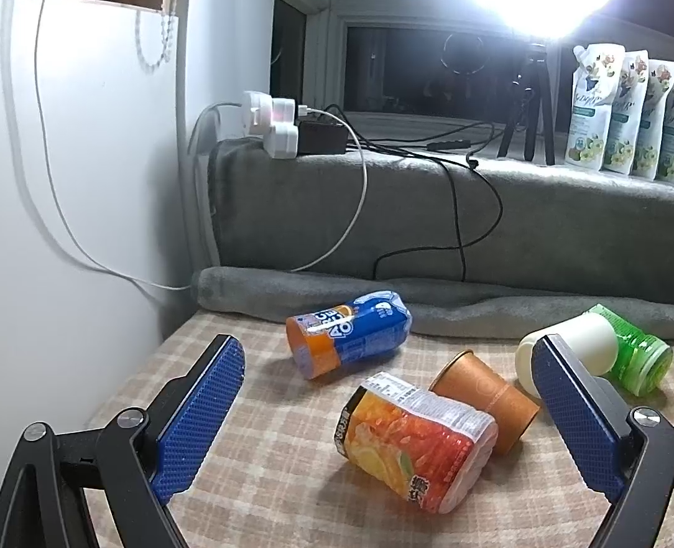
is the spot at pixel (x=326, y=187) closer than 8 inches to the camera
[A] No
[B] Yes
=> A
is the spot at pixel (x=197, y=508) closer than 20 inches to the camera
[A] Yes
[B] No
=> A
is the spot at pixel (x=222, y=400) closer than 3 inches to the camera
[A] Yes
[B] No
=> B
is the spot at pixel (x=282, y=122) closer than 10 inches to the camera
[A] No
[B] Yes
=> A
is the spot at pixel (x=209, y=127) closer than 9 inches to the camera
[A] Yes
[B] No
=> B
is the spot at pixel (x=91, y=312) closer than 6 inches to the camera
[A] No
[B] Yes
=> A
